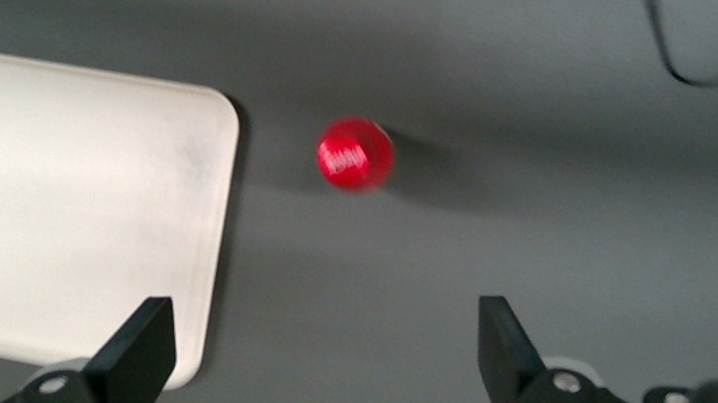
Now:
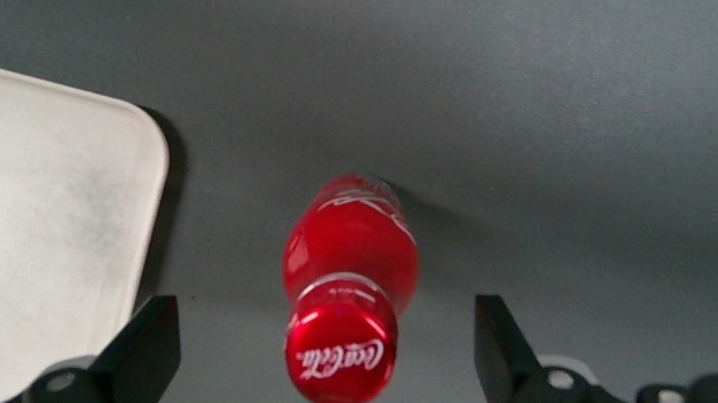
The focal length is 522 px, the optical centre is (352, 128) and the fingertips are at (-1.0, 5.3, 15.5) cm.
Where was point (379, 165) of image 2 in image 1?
[378, 117]
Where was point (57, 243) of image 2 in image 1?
[171, 186]
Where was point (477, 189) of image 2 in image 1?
[444, 126]
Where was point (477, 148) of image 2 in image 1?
[441, 99]
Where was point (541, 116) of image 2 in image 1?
[483, 74]
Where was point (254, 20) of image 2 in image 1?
[286, 29]
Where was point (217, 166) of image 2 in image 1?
[271, 127]
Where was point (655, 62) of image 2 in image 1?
[555, 31]
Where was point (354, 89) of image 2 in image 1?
[356, 68]
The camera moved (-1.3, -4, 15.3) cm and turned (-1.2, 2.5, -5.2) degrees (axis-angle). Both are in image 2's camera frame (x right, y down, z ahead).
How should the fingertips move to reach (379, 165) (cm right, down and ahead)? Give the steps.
Match in image 1: (378, 117)
Lens distortion: small
With the camera's turn undone = (378, 117) rotated by (1.2, -2.5, 5.2) degrees = (357, 107)
Disparity in y = 107 - 165 = -58 px
Pixels from centre = 107 - 128 = -21 px
Depth = (focal length * move down - pixels from centre * move ahead) / disparity = (522 * (-4) - (-21) * 15.3) / (-58) = (-2088 - (-321.3)) / (-58) = -1766.7 / (-58) = 30.5 cm
Right of the camera = (x - centre x) * depth / focal length = (379 - 352) * 30.5 / 522 = 1.6 cm
Down from the camera = (y - centre y) * depth / focal length = (165 - 128) * 30.5 / 522 = 2.2 cm
Offset = (right, down, depth) - fingertips = (1.6, 2.2, 30.5) - (-1.0, 5.3, 15.5) = (2.6, -3.1, 15.0) cm
Between the fingers? no
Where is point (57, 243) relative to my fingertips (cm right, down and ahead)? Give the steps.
Match in image 1: (171, 186)
Lens distortion: small
With the camera's turn undone = (171, 186) rotated by (1.2, -2.5, 5.2) degrees = (141, 158)
Disparity in y = 158 - 243 = -85 px
Pixels from centre = 158 - 128 = 30 px
Depth = (focal length * move down - pixels from centre * move ahead) / disparity = (522 * (-4) - 30 * 15.3) / (-85) = (-2088 - 459) / (-85) = -2547 / (-85) = 30.0 cm
Right of the camera ~ -17.2 cm
Down from the camera ~ 6.7 cm
Offset = (right, down, depth) - fingertips = (-17.2, 6.7, 30.0) - (-1.0, 5.3, 15.5) = (-16.2, 1.4, 14.5) cm
Between the fingers? no
